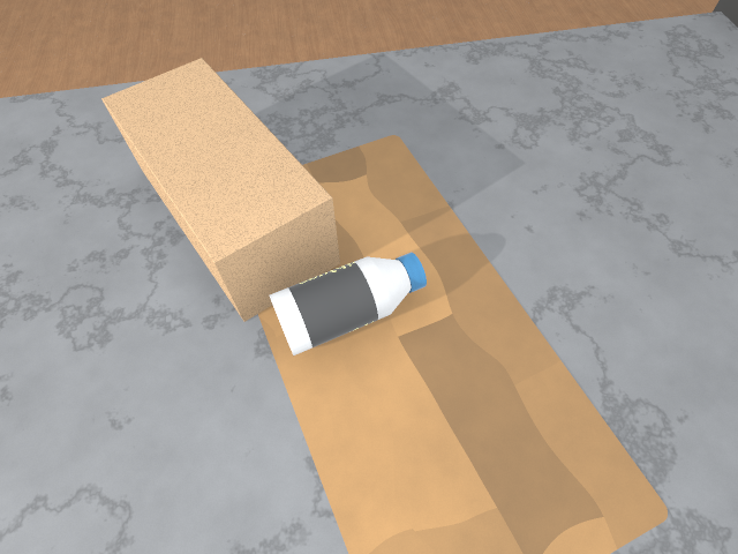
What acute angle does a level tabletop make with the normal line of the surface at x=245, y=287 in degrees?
0°
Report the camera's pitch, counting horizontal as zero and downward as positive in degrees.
58°
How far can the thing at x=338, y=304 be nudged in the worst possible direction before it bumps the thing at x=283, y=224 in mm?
10 millimetres
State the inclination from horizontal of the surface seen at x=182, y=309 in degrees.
0°
